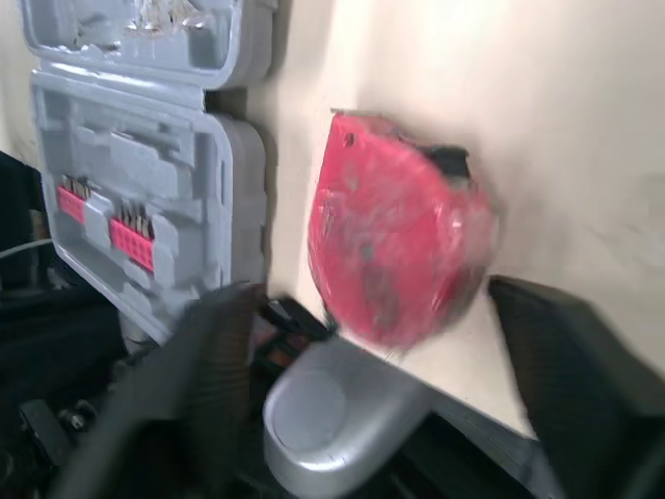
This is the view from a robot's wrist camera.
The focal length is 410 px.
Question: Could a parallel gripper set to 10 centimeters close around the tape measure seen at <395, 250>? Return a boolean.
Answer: True

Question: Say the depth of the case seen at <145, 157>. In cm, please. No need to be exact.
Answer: 19 centimeters

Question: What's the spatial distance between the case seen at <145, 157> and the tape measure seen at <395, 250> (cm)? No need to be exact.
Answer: 14 centimeters

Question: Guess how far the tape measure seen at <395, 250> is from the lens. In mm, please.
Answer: 104 millimeters

